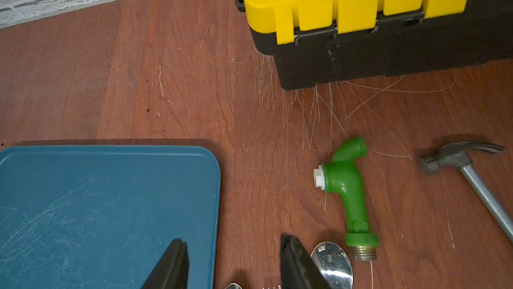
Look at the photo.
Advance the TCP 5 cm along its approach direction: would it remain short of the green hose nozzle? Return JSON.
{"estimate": true}

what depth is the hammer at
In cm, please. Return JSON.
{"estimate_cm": 21.2}

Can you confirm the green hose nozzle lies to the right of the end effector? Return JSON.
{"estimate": true}

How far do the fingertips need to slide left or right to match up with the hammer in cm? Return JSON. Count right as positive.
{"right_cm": 21.4}

